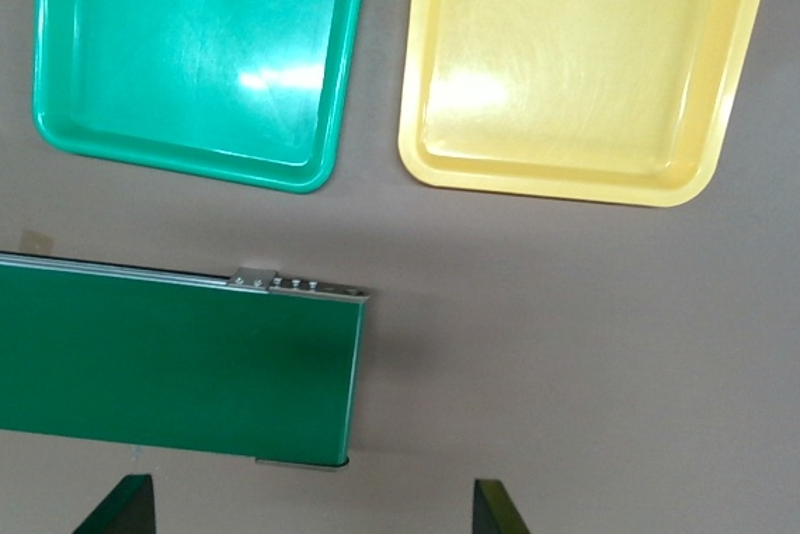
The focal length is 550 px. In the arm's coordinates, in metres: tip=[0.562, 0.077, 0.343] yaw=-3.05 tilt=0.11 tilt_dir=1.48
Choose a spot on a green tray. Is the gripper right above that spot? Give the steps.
Green tray: pixel (187, 63)
Where the gripper would land: (345, 287)
Gap right in the image ≈ -0.131 m
Gap up in the image ≈ 0.184 m
Image right, in the arm's axes = (cos(yaw), sin(yaw)) = (cos(-3.05), sin(-3.05)) = (-0.996, -0.091)
Image up, in the arm's axes = (-sin(yaw), cos(yaw)) = (0.091, -0.996)
Move = gap right · image right + gap up · image up = -0.131 · (-0.996, -0.091) + 0.184 · (0.091, -0.996) = (0.147, -0.171) m
Goal = tip + move = (0.562, 0.077) + (0.147, -0.171) = (0.709, -0.094) m
Length of the move = √(0.147² + (-0.171)²) = 0.225 m
Lined up (within 0.02 m)? 0.225 ≥ 0.02, so no
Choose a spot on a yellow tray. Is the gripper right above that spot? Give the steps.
Yellow tray: pixel (567, 75)
Where the gripper would land: (345, 287)
Gap right in the image ≈ 0.189 m
Gap up in the image ≈ 0.169 m
Image right, in the arm's axes = (cos(yaw), sin(yaw)) = (cos(-3.05), sin(-3.05)) = (-0.996, -0.091)
Image up, in the arm's axes = (-sin(yaw), cos(yaw)) = (0.091, -0.996)
Move = gap right · image right + gap up · image up = 0.189 · (-0.996, -0.091) + 0.169 · (0.091, -0.996) = (-0.173, -0.186) m
Goal = tip + move = (0.562, 0.077) + (-0.173, -0.186) = (0.389, -0.109) m
Length of the move = √((-0.173)² + (-0.186)²) = 0.254 m
Lined up (within 0.02 m)? 0.254 ≥ 0.02, so no
